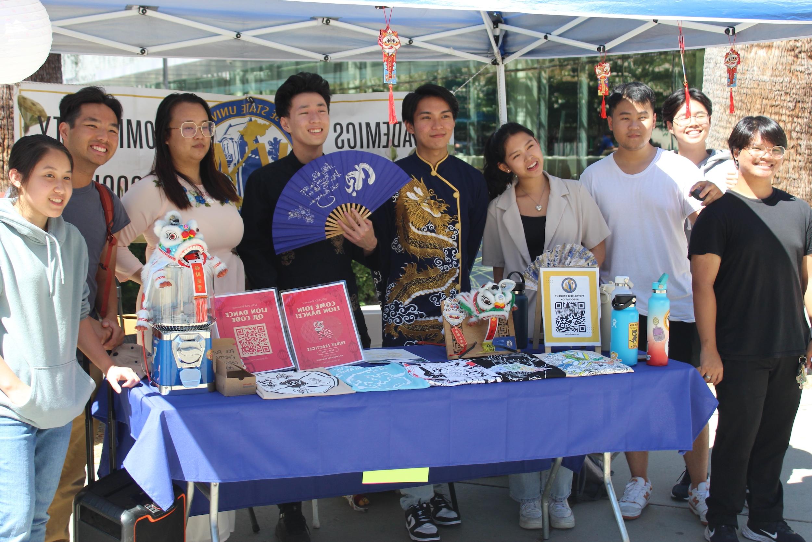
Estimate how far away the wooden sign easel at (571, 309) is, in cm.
261.1
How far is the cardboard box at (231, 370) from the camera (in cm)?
216.2
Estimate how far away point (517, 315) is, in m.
2.686
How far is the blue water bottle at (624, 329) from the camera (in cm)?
248.8
